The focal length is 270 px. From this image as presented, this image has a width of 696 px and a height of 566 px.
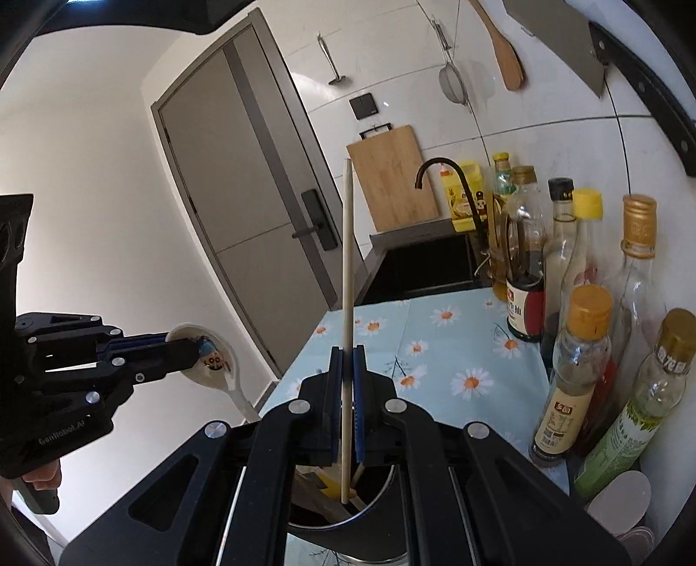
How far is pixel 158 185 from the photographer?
121.2cm

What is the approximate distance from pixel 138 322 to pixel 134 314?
1.94 inches

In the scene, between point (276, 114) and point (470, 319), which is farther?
point (276, 114)

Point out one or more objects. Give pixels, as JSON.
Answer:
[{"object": "holder", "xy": [383, 483]}, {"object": "pale chopstick", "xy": [346, 270]}]

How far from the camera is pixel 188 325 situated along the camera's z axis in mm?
127

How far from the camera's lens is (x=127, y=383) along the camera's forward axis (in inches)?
3.51

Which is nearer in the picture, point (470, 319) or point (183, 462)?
point (183, 462)

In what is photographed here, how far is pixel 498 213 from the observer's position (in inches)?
15.08

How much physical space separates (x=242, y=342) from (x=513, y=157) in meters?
1.742

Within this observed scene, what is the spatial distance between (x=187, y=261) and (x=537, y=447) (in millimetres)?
1682

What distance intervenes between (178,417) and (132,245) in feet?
3.131

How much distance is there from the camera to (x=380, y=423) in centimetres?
7.8

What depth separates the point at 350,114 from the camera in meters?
0.852

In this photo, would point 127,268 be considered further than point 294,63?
Yes

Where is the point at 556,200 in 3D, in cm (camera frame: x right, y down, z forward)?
(22.7, -9.5, 20.8)

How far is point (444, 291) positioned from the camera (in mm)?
947

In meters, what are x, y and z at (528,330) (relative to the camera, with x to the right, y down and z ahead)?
(0.282, 0.063, 0.338)

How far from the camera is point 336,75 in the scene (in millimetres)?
776
